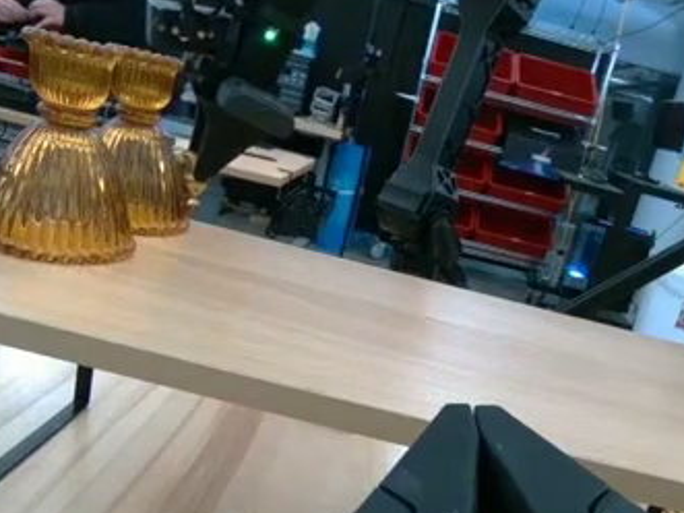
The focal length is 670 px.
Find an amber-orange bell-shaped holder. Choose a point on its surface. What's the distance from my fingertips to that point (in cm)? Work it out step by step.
Where the fingertips would meet: at (476, 442), depth ≈ 11.0 cm
Amber-orange bell-shaped holder: at (52, 212), depth ≈ 28.6 cm
Forward = object depth - fingertip depth = 28.6 - 11.0 = 17.6 cm
Right of the fingertips ≈ -16.6 cm
Down from the fingertips ≈ -6.7 cm
Distance = sqrt(forward^2 + right^2 + down^2) = sqrt(17.6^2 + (-16.6)^2 + (-6.7)^2) = 25.1 cm
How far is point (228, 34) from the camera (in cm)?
51.0
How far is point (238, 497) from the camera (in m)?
0.405
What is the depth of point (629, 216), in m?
3.533
